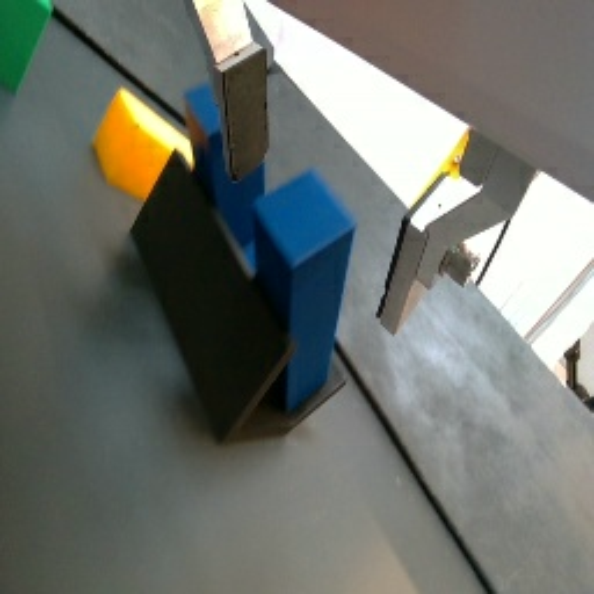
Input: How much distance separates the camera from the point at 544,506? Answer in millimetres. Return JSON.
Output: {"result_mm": 329}
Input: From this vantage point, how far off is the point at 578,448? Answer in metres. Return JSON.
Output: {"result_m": 0.36}
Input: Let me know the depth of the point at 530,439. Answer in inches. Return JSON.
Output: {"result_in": 14}
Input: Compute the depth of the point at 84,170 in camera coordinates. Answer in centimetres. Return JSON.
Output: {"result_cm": 22}
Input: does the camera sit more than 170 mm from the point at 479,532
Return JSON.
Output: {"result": true}
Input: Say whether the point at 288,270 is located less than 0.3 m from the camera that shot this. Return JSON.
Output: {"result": true}
